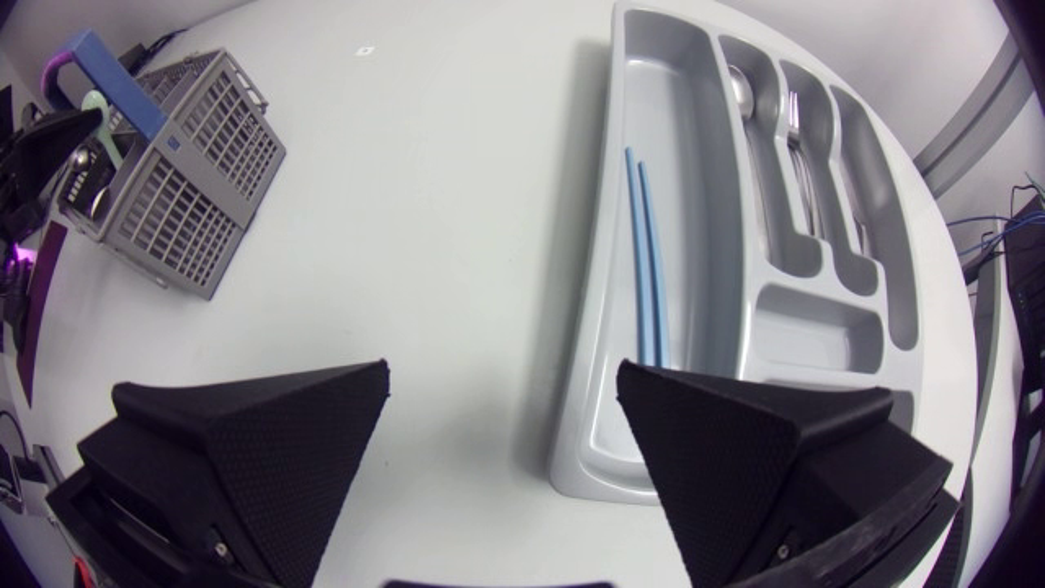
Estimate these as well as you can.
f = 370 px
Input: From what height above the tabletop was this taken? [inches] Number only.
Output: 7.9
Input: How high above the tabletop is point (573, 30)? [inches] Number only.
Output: 0.0
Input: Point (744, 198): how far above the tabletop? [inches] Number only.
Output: 1.9
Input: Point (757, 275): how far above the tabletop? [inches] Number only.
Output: 1.8
